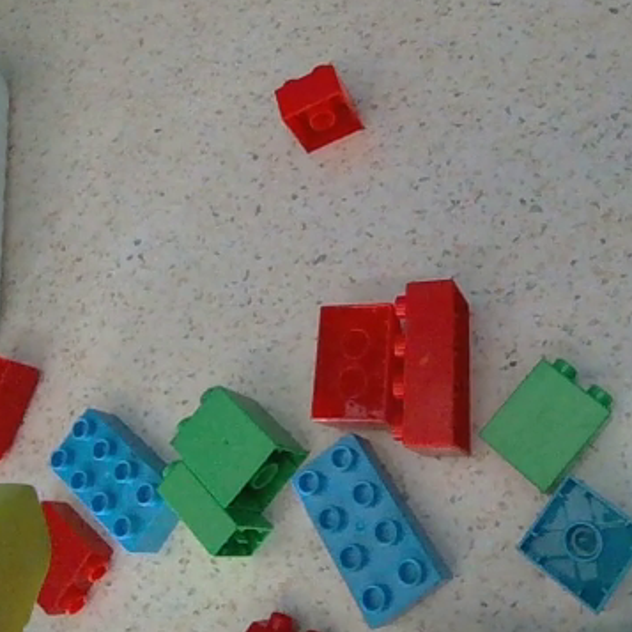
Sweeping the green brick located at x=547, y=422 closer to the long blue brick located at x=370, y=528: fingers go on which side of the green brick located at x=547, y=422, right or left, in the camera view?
right
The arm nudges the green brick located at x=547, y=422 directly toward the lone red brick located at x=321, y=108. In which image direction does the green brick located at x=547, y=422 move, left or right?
left
